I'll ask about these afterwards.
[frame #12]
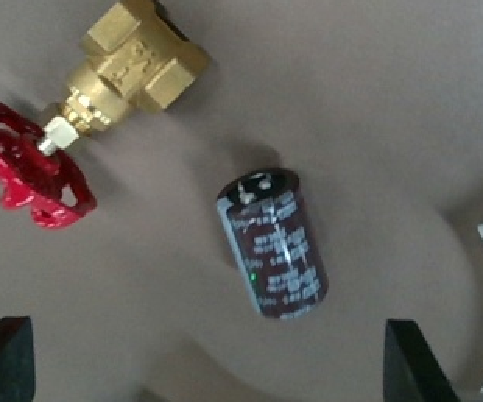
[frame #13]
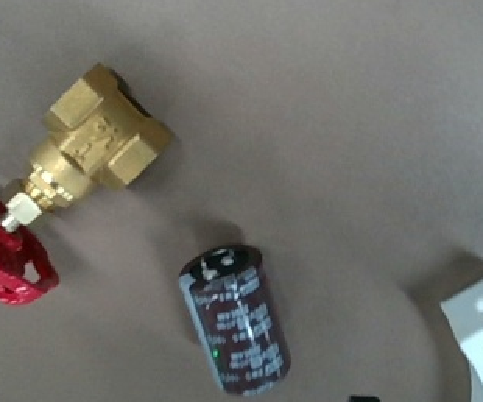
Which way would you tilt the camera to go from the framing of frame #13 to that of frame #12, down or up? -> down
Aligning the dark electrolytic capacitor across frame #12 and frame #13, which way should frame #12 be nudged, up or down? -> down
